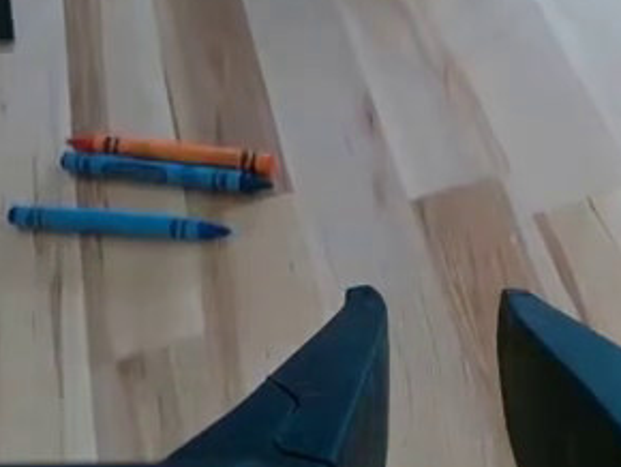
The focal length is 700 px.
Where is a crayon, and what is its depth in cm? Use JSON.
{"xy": [37, 219], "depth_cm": 28.1}
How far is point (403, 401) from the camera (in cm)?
24.1
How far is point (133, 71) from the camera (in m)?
0.324
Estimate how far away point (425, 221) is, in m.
0.276
